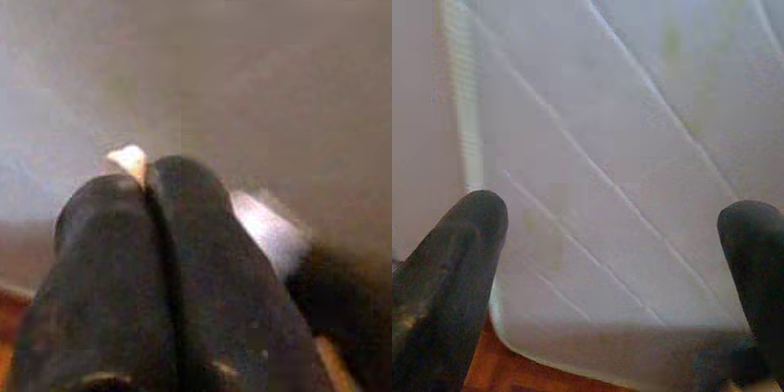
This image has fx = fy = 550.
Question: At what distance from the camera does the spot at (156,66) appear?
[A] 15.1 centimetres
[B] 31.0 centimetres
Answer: B

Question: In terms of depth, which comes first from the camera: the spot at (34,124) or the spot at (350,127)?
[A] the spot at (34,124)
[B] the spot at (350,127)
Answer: B

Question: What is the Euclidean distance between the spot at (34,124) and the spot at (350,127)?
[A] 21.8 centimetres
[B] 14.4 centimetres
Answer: A

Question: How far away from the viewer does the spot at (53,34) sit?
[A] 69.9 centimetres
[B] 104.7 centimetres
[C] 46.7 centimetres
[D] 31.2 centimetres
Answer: D

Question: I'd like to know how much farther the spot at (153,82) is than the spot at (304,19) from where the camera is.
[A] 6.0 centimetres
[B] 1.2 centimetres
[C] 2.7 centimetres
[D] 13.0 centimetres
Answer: A

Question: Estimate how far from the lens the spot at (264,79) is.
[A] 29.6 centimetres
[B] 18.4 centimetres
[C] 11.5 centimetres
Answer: A

